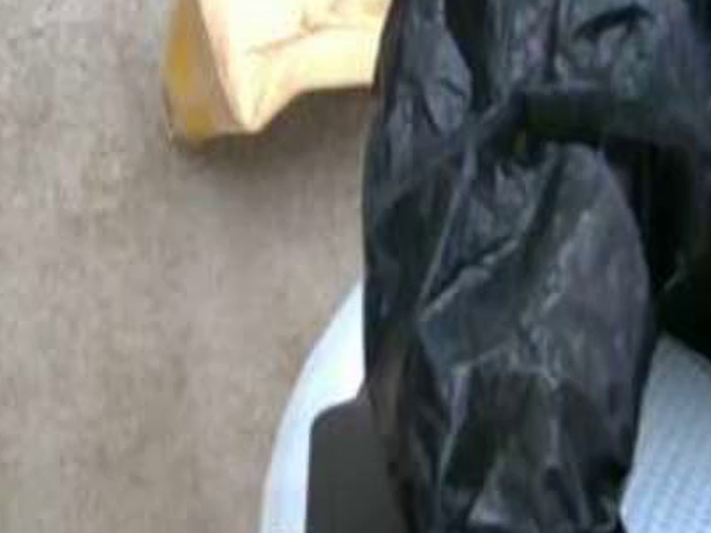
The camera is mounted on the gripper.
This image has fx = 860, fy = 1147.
### Report the point-to-point distance between the surface at (x=240, y=293) and the surface at (x=184, y=383). Give it in inches. Digits only.
2.0

### Estimate the camera's range to the surface at (x=184, y=383). Give it in inches. Digits only.
18.9

### Distance of the surface at (x=240, y=293) from the lens? Give it in inches. Digits only.
19.7

